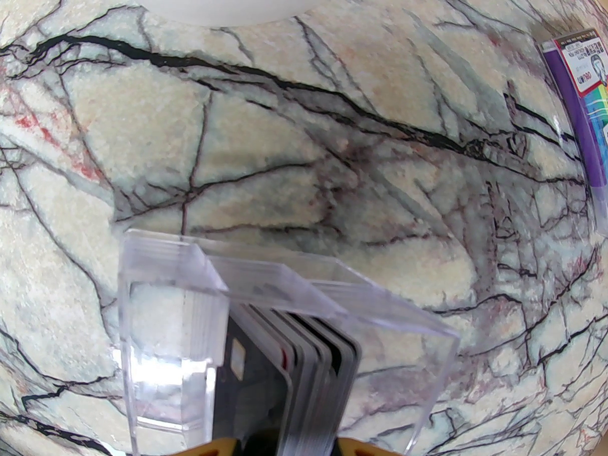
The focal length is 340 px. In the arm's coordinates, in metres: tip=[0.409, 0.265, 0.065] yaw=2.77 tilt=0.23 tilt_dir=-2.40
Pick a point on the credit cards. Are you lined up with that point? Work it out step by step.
Credit cards: at (306, 371)
Spot straight below the gripper: (297, 426)
Error right in the picture ≈ 0.001 m
Error up in the picture ≈ 0.028 m
Picture right, in the arm's axes = (cos(yaw), sin(yaw)) = (cos(2.77), sin(2.77)) = (-0.932, 0.363)
Picture up, in the arm's axes = (-sin(yaw), cos(yaw)) = (-0.363, -0.932)
Move = error right * picture right + error up * picture up = 0.001 * (-0.932, 0.363) + 0.028 * (-0.363, -0.932) = (-0.011, -0.026) m
Target = tip + move = (0.409, 0.265) + (-0.011, -0.026) = (0.398, 0.239) m
Distance to move = sqrt((-0.011)^2 + (-0.026)^2) = 0.028 m
Lined up (within 0.02 m)? 0.028 >= 0.02, so no
